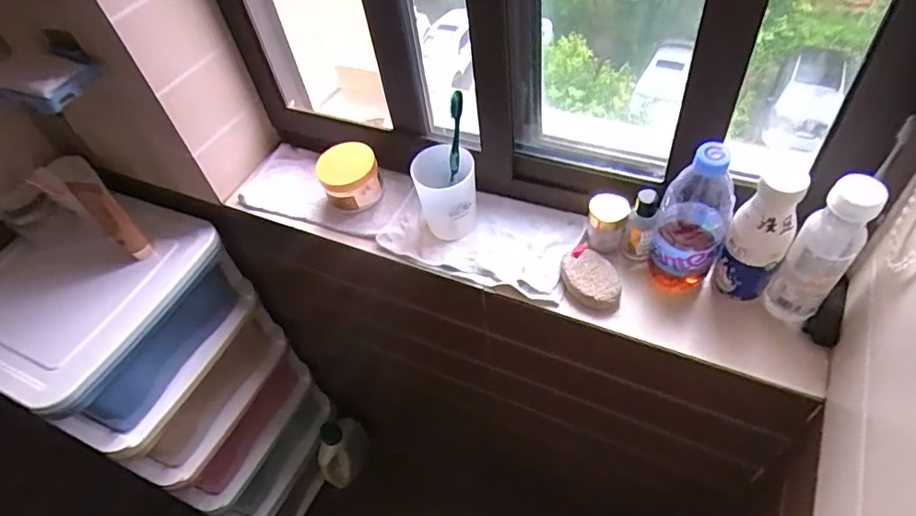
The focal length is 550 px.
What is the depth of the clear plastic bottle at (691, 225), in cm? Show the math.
Endpoints: (717, 141), (671, 291)
Physical size ≈ 17.2 cm
Size in pixels = √((717 − 671)² + (291 − 141)²) = 157 px
Distance = focal length × physical size ÷ size in pixels = 550 × 17.2 ÷ 157 = 60.3 cm
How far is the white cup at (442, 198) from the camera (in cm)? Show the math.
Endpoints: (444, 144), (444, 241)
Physical size ≈ 12.7 cm
Size in pixels = 241 − 144 = 97 px
Distance = focal length × physical size ÷ size in pixels = 550 × 12.7 ÷ 97 = 72.0 cm
